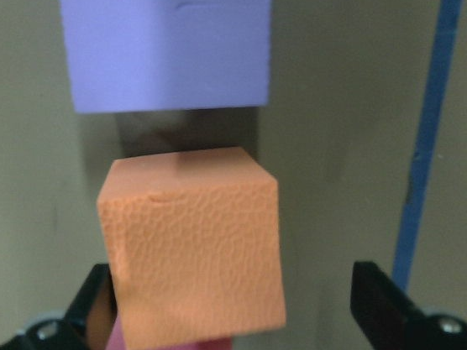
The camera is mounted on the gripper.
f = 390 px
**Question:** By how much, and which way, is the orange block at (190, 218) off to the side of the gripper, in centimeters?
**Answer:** Left by 1.6 cm

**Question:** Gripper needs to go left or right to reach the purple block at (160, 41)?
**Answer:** Left

